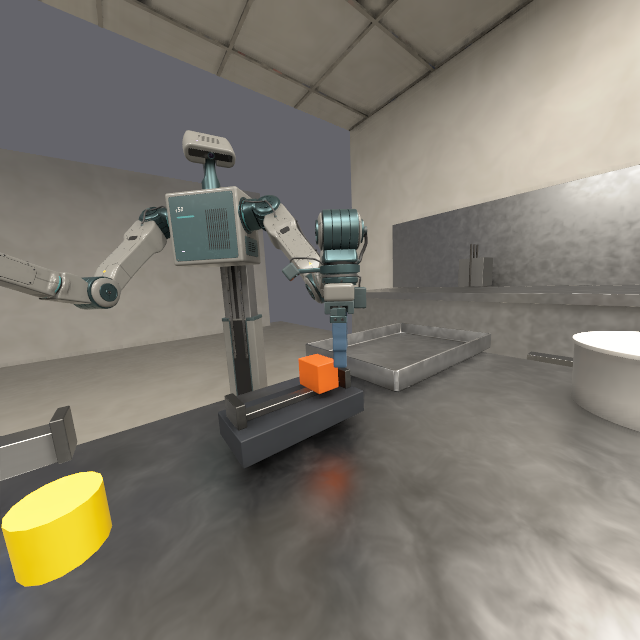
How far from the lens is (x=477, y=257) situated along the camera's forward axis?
2259mm

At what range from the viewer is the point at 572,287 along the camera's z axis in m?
1.796

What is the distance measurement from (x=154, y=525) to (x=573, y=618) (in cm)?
43.6

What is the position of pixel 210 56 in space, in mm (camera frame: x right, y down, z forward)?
(-1016, -2445, 2377)

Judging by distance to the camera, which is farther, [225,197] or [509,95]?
[509,95]

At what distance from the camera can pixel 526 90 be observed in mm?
2087

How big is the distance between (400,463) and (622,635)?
23.4 centimetres

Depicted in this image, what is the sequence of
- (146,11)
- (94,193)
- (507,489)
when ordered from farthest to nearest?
1. (94,193)
2. (146,11)
3. (507,489)

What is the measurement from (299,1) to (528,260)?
2734mm

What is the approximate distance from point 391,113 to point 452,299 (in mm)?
2618

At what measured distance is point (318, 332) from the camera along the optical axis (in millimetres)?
5405

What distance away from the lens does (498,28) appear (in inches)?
85.71

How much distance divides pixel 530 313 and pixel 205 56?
11.331ft

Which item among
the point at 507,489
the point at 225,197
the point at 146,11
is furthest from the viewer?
the point at 146,11

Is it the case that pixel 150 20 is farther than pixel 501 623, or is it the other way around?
pixel 150 20

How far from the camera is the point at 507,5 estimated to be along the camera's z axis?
205.4 cm

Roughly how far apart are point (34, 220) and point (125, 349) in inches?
94.08

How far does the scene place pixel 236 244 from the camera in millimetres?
954

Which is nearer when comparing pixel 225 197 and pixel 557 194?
pixel 225 197

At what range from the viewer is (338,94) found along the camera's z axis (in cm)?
294.6

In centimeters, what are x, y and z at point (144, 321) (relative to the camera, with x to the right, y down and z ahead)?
(-341.8, 2.9, 498.8)

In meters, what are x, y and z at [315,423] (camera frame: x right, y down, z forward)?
(-0.008, 0.186, 0.459)

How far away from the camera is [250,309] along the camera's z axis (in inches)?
47.60
